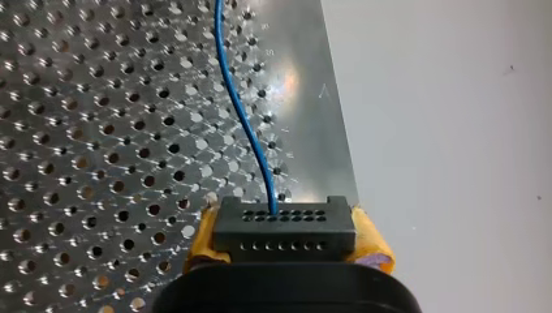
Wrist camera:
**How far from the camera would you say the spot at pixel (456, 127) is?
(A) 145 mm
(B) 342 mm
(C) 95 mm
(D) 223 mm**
(B) 342 mm

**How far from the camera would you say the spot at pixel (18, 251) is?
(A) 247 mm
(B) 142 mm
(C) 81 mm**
(A) 247 mm

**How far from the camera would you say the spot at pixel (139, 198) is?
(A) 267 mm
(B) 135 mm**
(A) 267 mm

